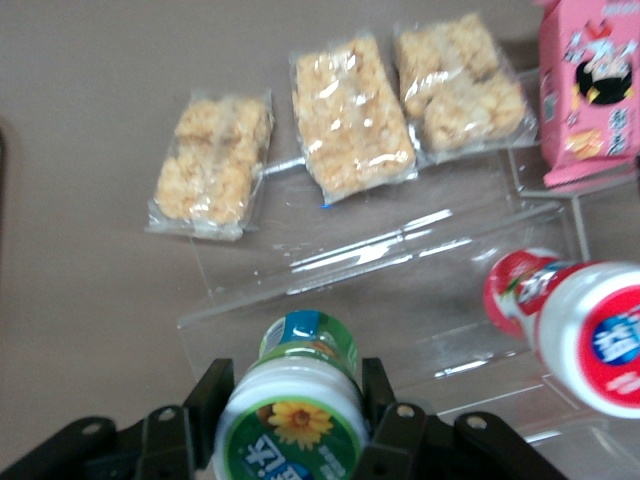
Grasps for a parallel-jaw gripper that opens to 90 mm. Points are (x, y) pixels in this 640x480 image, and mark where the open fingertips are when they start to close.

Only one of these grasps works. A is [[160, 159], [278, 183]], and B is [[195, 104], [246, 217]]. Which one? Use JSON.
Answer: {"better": "A", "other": "finger_hits_object"}

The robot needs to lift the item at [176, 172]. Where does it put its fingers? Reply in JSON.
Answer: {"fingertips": [[162, 150], [280, 171]]}

